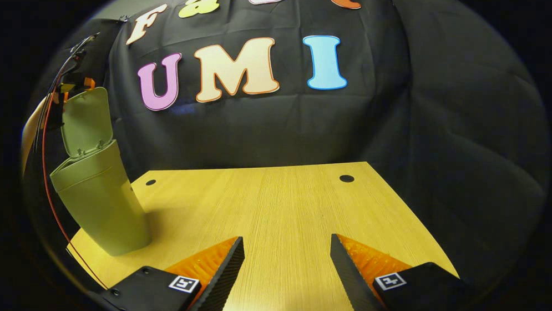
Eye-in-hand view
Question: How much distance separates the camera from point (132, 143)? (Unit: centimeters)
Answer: 78.9 cm, roughly.

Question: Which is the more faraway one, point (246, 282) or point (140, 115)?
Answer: That's point (140, 115).

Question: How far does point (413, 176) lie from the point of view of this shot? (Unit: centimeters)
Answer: That's 72.1 cm.

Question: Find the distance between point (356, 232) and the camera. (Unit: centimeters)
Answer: About 34.2 cm from the camera.

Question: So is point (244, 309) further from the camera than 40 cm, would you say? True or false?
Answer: False

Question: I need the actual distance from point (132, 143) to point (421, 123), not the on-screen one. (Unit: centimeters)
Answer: ~147.6 cm

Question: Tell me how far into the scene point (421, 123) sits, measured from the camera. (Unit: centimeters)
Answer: Close to 62.3 cm.

